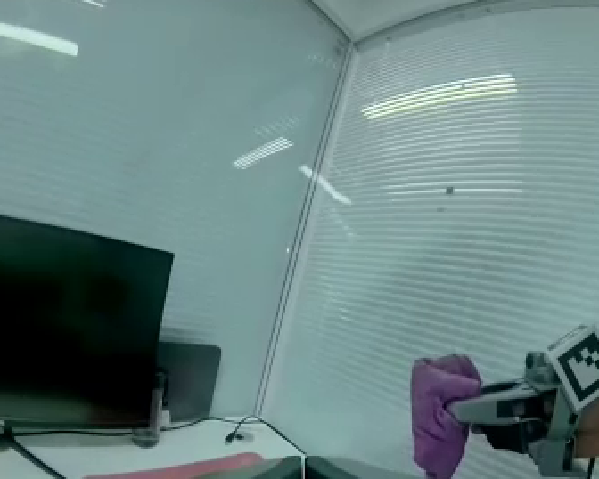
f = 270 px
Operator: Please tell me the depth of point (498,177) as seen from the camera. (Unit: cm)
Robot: 58.3 centimeters
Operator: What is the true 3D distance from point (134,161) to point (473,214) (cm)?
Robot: 82.5 centimeters
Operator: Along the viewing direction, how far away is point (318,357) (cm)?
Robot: 77.6 centimeters
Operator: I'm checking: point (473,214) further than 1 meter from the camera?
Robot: No
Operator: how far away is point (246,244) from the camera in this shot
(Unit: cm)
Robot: 85.4 centimeters
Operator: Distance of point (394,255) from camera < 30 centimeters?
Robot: No
